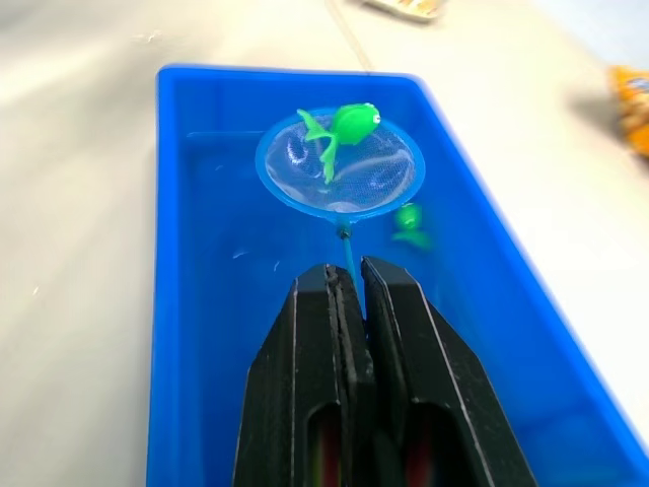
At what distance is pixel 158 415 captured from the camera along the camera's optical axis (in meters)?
0.12

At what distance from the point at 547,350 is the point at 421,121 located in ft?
0.53

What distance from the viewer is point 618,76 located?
458mm

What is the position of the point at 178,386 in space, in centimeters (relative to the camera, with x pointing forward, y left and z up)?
(13.3, 4.9, -4.9)

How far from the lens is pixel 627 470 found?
0.15m

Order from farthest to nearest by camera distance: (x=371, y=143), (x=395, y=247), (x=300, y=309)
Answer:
1. (x=395, y=247)
2. (x=371, y=143)
3. (x=300, y=309)

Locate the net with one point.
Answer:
(337,167)

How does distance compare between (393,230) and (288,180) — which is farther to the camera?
(393,230)

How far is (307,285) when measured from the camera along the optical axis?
2.96 inches

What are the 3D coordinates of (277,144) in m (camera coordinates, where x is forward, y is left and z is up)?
(0.179, 0.021, 0.043)

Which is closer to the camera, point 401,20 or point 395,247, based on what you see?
point 395,247

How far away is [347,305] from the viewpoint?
0.237 ft

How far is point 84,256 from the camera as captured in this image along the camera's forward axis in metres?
0.22

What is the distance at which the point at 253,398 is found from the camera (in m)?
0.06

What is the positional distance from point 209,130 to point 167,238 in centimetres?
12.0

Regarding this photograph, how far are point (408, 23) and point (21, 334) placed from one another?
0.50 metres

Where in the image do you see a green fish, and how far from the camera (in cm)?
(352, 121), 18.2 cm

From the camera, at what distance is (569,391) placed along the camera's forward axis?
0.17 metres
